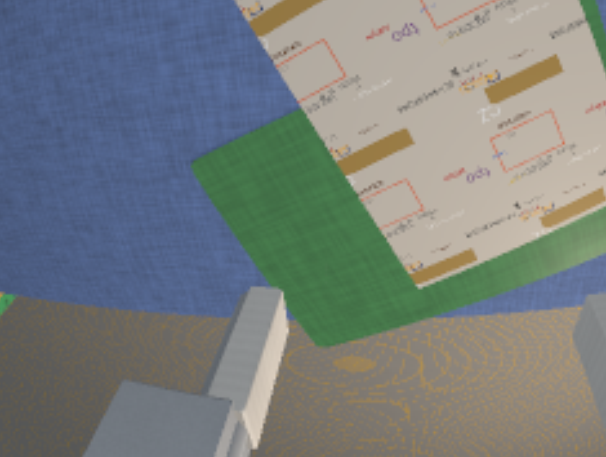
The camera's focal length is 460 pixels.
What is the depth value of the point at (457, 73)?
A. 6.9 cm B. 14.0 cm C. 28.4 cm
C.
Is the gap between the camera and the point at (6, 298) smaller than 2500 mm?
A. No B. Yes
B.
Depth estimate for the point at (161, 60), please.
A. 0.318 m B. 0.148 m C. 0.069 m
A.
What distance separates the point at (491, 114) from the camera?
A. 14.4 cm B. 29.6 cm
B.
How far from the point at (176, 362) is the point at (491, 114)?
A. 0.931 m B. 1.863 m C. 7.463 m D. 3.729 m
B.
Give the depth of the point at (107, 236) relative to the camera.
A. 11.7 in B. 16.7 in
B.
